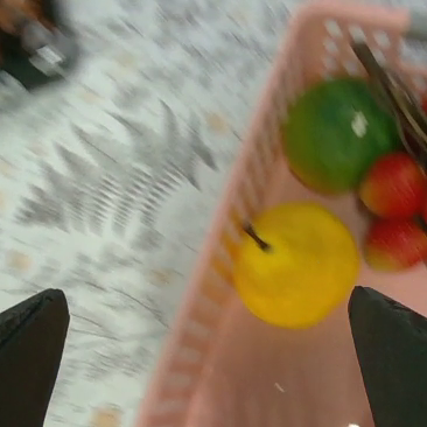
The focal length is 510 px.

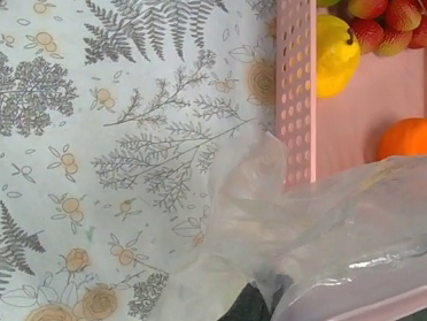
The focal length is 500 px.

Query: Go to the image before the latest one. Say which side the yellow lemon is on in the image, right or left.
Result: right
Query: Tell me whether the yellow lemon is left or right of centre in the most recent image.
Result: right
